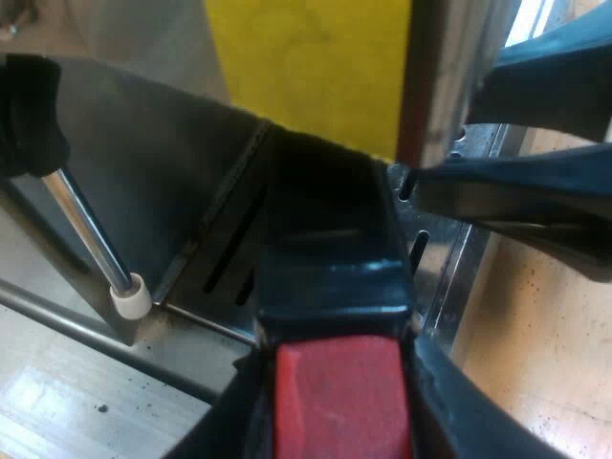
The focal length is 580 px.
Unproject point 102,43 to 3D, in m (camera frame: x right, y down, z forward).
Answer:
(-0.032, -0.031, 0.089)

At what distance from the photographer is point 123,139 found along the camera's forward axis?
204 millimetres

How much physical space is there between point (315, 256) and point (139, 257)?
0.145 metres

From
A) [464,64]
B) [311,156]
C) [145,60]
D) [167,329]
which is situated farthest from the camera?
[167,329]

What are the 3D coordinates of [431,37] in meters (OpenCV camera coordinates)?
(0.013, -0.022, 0.063)

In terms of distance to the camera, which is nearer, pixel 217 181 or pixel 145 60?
pixel 145 60

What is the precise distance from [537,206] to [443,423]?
8.8cm

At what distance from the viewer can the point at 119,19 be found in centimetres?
8.4

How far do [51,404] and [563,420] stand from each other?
0.229 meters

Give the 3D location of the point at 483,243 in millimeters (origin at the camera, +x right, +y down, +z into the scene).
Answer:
(78, 0, 266)

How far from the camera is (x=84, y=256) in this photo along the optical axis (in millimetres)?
199

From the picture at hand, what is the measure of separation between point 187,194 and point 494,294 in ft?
0.550

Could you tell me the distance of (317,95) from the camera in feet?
0.250

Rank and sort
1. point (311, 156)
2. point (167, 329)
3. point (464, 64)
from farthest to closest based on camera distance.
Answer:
point (167, 329)
point (311, 156)
point (464, 64)

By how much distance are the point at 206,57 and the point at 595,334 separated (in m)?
0.277

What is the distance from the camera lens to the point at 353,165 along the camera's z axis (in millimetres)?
121

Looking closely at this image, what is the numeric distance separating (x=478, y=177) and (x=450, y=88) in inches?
3.57

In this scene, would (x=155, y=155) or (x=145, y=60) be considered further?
(x=155, y=155)

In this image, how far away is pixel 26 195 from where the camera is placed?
174mm

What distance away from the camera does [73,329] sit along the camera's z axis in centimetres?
25.5

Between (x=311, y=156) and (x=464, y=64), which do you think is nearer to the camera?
(x=464, y=64)

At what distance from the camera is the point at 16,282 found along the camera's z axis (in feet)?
0.867

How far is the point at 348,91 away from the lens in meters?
0.073
